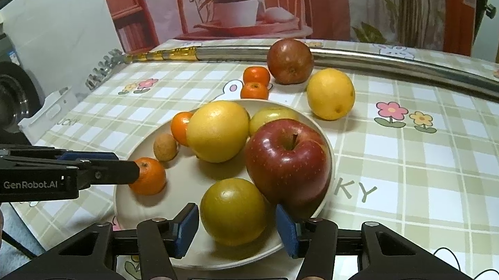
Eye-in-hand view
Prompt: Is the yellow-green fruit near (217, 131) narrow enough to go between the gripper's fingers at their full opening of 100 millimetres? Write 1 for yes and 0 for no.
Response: 1

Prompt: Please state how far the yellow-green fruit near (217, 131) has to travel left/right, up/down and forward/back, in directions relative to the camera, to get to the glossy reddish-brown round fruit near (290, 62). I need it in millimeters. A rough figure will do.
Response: right by 85 millimetres / up by 96 millimetres / forward by 97 millimetres

